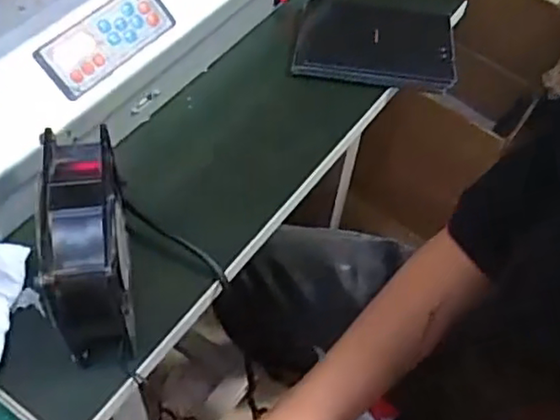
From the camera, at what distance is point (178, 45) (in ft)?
1.74

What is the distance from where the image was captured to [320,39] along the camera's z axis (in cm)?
64.3

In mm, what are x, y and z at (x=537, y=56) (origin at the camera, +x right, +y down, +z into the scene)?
(444, -265, 1103)

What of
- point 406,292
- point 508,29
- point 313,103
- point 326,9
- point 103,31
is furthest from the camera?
point 508,29

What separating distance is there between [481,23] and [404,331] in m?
0.79

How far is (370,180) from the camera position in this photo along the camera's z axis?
1000 millimetres

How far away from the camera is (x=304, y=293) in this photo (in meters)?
0.70

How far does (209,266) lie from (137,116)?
159mm

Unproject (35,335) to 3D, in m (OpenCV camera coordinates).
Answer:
(-0.172, 0.088, 0.454)

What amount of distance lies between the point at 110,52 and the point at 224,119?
0.13 m

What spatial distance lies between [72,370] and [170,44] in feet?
0.86

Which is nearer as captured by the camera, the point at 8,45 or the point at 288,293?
the point at 8,45

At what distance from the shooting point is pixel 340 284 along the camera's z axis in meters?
0.69

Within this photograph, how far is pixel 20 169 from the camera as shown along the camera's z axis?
0.45m

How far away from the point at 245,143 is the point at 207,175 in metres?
0.05

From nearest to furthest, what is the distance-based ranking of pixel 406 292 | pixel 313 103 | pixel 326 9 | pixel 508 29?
pixel 406 292 → pixel 313 103 → pixel 326 9 → pixel 508 29

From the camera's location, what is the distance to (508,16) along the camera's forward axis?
1.05 meters

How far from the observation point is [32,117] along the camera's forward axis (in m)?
0.45

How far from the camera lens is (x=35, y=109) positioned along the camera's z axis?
1.473 feet

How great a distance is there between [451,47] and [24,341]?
0.47 metres

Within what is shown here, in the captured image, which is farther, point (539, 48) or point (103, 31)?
point (539, 48)

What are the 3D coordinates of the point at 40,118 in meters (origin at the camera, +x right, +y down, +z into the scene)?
(-0.168, -0.064, 0.454)

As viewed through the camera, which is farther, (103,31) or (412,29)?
(412,29)
